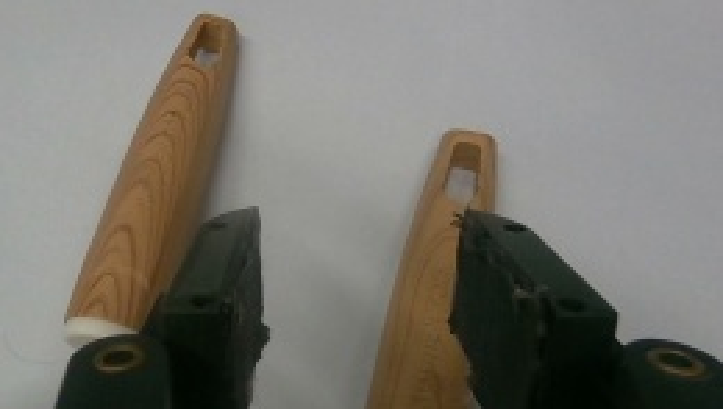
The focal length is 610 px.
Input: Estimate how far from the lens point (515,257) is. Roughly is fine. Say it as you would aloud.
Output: Nine centimetres.
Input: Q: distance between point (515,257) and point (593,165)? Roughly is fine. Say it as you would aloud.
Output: Twelve centimetres.
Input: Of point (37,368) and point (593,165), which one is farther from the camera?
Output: Point (593,165).
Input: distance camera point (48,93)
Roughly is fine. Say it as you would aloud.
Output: Twenty centimetres.
